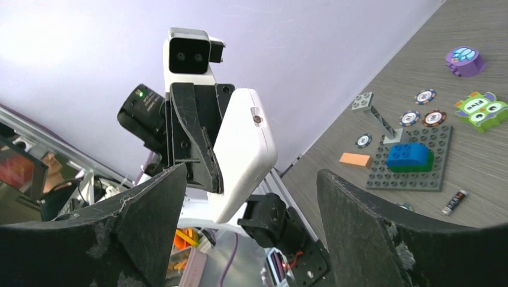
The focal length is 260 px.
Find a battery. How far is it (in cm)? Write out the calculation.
Pixel: (459, 197)
Edge pixels: (444, 214), (464, 191)
Size in pixels = √((464 - 444)² + (214 - 191)²) = 30 px
Physical size ≈ 4.4 cm
Distance = focal length × physical size / size in pixels = 260 × 4.4 / 30 = 38.1 cm
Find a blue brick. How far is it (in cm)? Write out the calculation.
Pixel: (408, 155)
Edge pixels: (407, 144), (408, 166)
Size in pixels = √((408 - 407)² + (166 - 144)²) = 22 px
Physical size ≈ 3.6 cm
Distance = focal length × physical size / size in pixels = 260 × 3.6 / 22 = 42.5 cm
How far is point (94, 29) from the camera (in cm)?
59.7
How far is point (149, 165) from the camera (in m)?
0.387
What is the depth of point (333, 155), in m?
0.635
